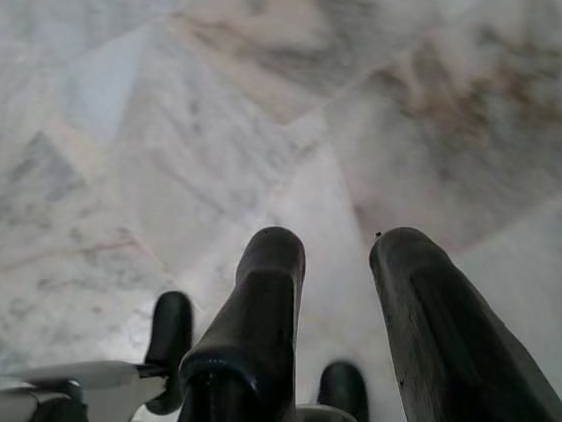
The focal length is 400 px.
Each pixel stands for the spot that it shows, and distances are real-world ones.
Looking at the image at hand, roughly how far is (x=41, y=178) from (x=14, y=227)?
11.0 cm

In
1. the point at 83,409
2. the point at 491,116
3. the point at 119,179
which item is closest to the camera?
the point at 83,409

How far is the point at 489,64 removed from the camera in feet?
2.03

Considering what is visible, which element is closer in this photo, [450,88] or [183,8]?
[450,88]

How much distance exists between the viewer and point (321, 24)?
67.5cm

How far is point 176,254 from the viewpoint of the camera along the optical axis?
2.219 ft

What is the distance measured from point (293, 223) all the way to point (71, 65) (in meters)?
0.57

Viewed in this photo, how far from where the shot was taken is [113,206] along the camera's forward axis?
0.71 metres

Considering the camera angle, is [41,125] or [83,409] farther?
[41,125]

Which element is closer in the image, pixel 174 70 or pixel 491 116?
pixel 491 116

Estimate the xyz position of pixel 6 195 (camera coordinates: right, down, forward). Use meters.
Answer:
(-0.551, -0.032, 0.783)

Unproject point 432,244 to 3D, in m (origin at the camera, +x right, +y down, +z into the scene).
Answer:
(0.034, 0.008, 0.091)

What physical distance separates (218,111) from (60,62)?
392 millimetres

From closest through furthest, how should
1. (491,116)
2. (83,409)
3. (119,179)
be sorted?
(83,409) → (491,116) → (119,179)

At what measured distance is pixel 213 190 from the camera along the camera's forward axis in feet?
2.22

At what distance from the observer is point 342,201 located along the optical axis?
0.63 metres

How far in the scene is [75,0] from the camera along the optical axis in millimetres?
824

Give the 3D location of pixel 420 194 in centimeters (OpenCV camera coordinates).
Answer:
(21.1, -2.6, 61.0)

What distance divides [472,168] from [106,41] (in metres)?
0.72

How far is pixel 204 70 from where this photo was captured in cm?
71.2

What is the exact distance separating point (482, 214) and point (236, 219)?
1.233 feet

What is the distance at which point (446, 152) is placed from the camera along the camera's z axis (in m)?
0.61

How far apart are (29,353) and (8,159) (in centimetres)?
38.9
